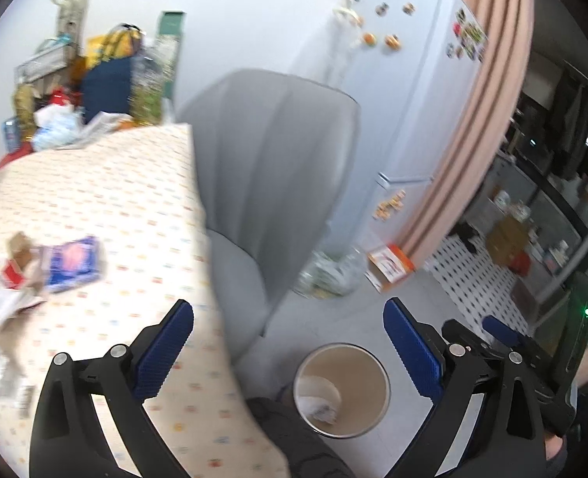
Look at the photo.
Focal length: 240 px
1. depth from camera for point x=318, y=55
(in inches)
It's roughly 34.0 inches from the lens.
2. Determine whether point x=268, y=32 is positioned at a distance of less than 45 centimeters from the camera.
No
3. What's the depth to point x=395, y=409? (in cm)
It's 76.7 centimeters away.
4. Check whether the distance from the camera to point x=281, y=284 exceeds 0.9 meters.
No
